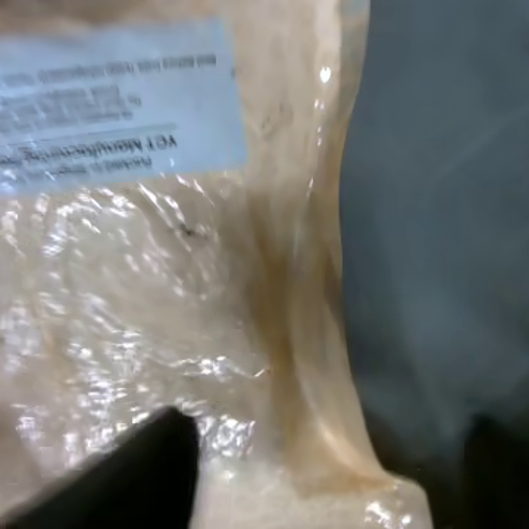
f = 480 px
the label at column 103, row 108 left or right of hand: Left
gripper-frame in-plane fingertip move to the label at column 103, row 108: Left by 6.9cm, up by 5.1cm
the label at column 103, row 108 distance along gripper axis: 8.6cm
